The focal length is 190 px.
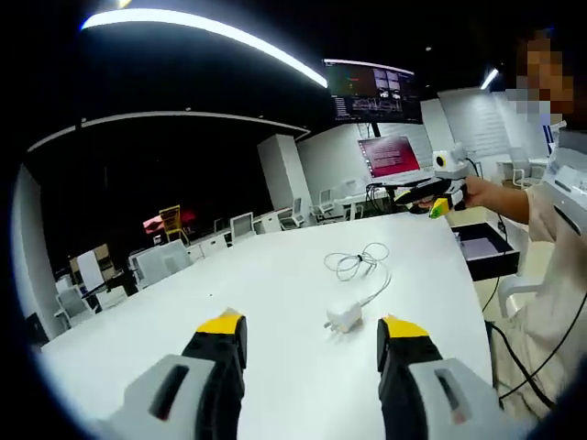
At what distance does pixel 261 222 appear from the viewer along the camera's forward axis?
3.051m

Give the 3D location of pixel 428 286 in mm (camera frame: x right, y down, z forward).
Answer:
(202, 101, 267)

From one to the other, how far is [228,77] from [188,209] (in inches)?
101.50

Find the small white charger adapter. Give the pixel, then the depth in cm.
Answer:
(344, 316), 23.3 cm

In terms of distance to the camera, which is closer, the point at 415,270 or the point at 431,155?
the point at 415,270

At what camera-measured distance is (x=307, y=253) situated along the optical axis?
0.647m

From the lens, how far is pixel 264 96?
272.2 centimetres

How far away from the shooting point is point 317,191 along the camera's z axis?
195.67 inches

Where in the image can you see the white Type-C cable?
(359, 258)

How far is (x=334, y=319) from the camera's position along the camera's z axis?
24.1 cm

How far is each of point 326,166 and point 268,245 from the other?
4.097m

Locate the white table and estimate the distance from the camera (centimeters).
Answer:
(275, 284), 46.6 centimeters

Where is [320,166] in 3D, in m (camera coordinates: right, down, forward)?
(0.315, -1.510, 4.750)

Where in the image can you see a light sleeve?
(550, 229)

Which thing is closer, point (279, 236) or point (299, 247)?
point (299, 247)

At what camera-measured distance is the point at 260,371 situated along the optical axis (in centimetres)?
19.4

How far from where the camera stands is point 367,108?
0.798 metres

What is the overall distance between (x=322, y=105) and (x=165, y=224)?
3.827m

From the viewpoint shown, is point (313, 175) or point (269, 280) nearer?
point (269, 280)

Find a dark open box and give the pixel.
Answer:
(481, 249)

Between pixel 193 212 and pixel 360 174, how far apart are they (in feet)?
12.388

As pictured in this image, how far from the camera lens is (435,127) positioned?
3.212m
